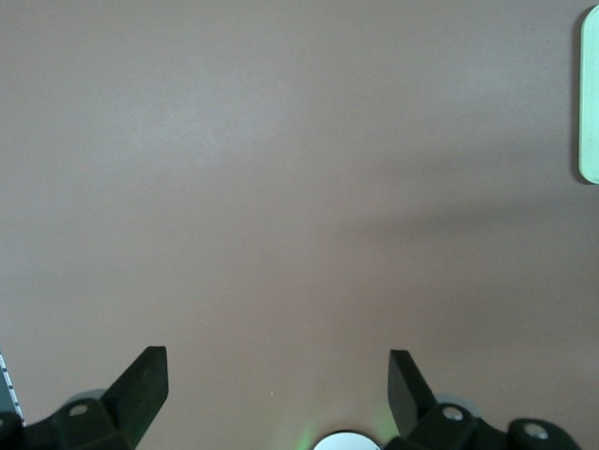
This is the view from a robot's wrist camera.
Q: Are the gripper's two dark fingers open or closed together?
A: Open, spread apart
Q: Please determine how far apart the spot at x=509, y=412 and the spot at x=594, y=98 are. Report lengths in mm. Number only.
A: 564
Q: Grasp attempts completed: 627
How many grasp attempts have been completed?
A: 627 grasp attempts have been completed.
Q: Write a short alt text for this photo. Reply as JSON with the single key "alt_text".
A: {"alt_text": "Two black gripper fingers above a plain greyish-beige surface, with a mint green object at the right edge"}
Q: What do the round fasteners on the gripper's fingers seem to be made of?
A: They seem to be made of metal.
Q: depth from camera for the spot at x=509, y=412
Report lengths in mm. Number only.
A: 695
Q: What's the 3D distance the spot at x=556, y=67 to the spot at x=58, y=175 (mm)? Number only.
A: 828
